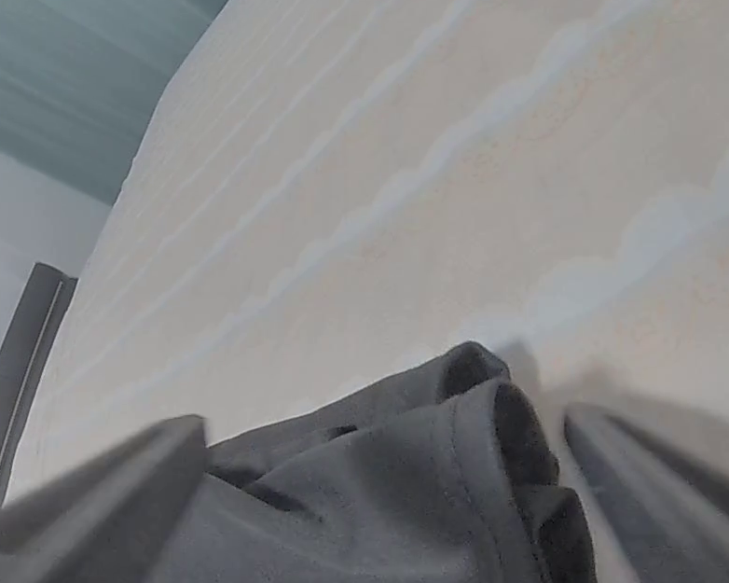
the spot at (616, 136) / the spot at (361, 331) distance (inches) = 4.2
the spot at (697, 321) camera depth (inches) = 3.5
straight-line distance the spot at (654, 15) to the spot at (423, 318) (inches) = 4.7
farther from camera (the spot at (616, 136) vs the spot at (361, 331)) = spot at (361, 331)
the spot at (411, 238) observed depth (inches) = 6.8
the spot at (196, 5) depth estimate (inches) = 54.6
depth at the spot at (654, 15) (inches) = 4.5
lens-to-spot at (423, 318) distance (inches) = 6.1
